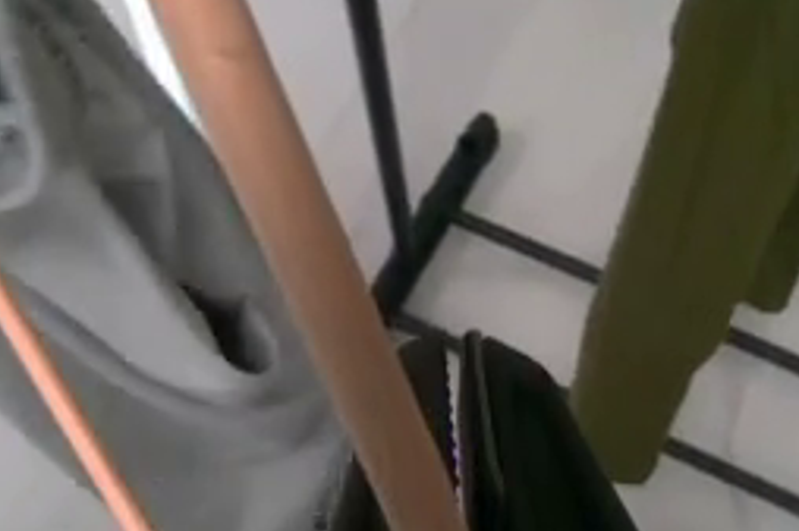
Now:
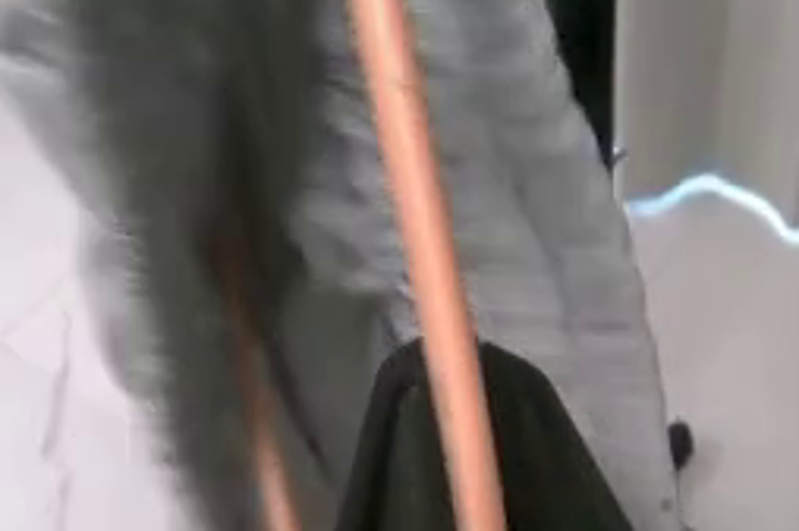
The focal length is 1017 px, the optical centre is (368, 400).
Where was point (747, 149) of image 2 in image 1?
out of view
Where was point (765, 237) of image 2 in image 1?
out of view
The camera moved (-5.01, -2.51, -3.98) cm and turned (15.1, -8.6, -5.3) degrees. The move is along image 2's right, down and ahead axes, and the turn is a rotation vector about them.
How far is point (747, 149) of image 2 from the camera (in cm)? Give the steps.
Same point in image 1: out of view, so can't triangulate
Estimated depth ≈ 141.6 cm
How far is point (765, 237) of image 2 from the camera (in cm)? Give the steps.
Same point in image 1: out of view, so can't triangulate
Estimated depth ≈ 144.5 cm
